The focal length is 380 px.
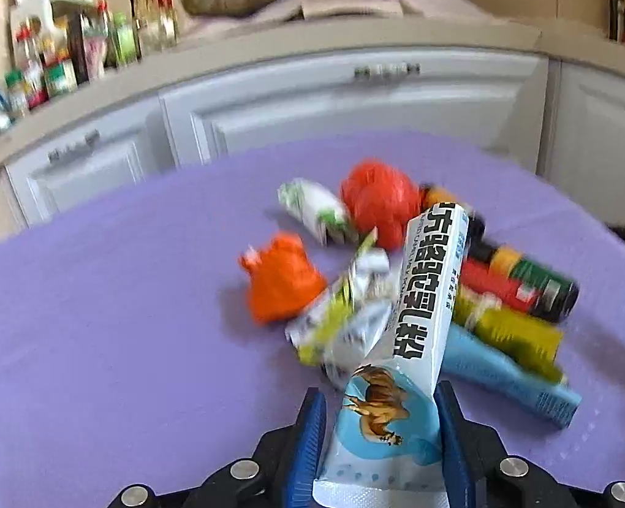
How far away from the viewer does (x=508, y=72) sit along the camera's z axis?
62.7 centimetres

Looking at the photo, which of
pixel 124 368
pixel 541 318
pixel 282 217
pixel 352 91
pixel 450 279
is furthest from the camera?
pixel 352 91

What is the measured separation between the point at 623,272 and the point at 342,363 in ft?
0.64

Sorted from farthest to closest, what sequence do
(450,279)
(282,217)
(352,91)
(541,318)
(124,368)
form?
(352,91) → (282,217) → (124,368) → (541,318) → (450,279)

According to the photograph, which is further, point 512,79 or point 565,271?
point 512,79

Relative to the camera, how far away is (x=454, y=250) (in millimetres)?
106

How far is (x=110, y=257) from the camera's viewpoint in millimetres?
308

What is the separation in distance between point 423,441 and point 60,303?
30.1 centimetres

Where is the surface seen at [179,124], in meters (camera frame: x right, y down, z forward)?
(-0.233, -0.224, 0.592)

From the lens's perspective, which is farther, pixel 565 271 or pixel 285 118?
pixel 285 118

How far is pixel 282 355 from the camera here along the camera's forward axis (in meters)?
0.18

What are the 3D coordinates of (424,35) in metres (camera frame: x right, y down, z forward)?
(0.190, -0.421, 0.604)

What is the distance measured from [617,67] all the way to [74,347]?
0.84m

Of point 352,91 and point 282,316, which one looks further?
point 352,91

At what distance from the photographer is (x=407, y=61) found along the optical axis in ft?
1.97

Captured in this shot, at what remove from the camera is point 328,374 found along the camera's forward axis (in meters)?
0.16

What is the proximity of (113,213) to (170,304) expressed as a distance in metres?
0.23

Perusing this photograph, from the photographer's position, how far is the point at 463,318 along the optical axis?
15.5 cm

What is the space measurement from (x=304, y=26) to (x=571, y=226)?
0.55 m

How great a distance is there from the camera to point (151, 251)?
0.983 feet

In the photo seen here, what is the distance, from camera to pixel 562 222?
0.786 ft

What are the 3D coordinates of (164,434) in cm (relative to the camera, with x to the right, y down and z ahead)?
(-7.2, 7.9, 15.0)

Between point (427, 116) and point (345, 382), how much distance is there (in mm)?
637
